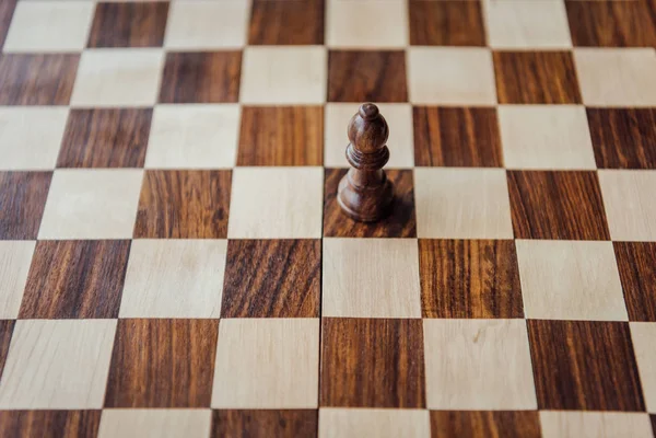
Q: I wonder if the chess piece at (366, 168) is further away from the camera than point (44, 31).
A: Nope
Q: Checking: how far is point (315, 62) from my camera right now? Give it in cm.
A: The z-distance from the camera to point (315, 62) is 54.2 cm.
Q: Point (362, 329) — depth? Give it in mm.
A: Point (362, 329) sits 447 mm from the camera.
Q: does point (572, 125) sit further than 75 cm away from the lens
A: Nope
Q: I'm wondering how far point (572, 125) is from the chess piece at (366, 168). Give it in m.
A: The actual distance between the chess piece at (366, 168) and point (572, 125) is close to 0.127 m.
